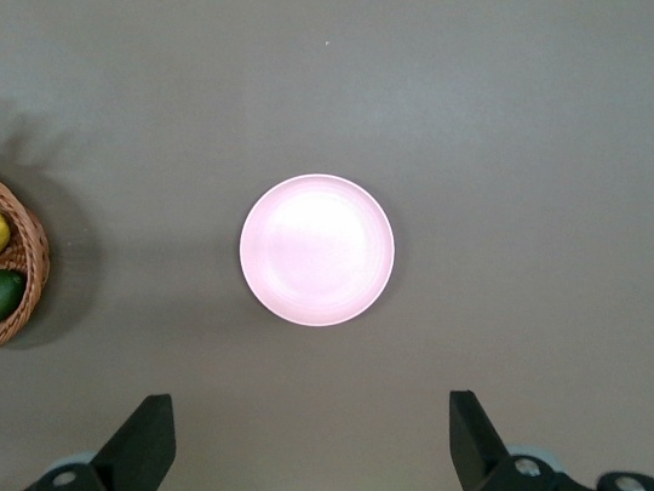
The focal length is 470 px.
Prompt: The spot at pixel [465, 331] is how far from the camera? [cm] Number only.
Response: 64.3

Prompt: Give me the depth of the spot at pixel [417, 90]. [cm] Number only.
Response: 58.9

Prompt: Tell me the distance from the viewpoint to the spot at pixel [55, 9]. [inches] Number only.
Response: 22.7

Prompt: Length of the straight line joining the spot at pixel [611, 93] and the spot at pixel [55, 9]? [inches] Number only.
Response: 28.0

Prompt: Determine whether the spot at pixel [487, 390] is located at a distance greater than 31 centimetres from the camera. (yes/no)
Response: yes

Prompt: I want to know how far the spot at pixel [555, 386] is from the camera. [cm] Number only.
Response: 65.6

